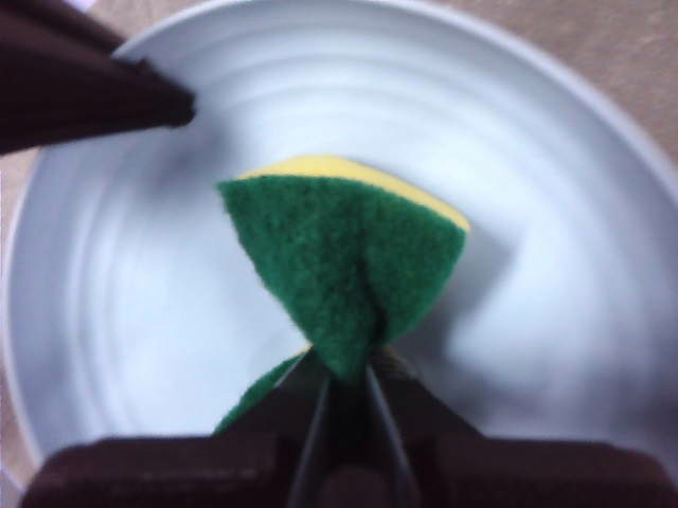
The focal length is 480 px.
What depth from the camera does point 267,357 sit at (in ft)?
0.627

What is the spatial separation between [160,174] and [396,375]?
0.422ft

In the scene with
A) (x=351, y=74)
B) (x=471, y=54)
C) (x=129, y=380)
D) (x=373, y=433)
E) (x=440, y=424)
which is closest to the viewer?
(x=440, y=424)

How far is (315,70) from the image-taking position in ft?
0.525

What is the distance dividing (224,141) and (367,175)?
58 millimetres

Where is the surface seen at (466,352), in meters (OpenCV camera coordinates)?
(0.042, 0.036, 0.169)

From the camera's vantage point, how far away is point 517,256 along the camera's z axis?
157 millimetres

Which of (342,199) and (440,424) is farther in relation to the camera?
(342,199)

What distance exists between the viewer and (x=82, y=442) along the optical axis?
179 mm

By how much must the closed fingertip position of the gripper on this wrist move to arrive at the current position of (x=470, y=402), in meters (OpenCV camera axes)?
(0.043, 0.027, 0.034)

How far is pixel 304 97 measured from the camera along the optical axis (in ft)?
0.549

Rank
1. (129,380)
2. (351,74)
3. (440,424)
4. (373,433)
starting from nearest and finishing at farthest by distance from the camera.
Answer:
(440,424) < (373,433) < (351,74) < (129,380)

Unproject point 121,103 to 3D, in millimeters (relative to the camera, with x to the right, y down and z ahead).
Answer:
(-68, -45, 145)

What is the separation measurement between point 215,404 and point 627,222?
15.5 cm

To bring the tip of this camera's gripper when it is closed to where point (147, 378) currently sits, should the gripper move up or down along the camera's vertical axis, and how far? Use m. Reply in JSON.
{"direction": "down", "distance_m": 0.023}

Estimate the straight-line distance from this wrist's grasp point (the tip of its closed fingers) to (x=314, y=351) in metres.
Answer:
0.015

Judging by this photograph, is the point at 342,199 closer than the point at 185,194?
Yes

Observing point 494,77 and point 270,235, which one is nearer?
point 270,235

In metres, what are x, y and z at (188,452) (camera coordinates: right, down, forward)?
(-0.019, 0.024, 0.057)

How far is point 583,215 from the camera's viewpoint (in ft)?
0.466

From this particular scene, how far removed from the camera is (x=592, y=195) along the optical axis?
0.139 m

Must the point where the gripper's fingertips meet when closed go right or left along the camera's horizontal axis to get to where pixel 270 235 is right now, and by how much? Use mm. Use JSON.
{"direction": "left", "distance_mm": 18}

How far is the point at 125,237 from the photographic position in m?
0.188

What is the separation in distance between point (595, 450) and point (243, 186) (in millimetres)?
91

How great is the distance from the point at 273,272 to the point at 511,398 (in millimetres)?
95

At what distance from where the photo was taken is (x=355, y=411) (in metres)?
0.113

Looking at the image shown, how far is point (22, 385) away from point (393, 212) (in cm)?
14.8
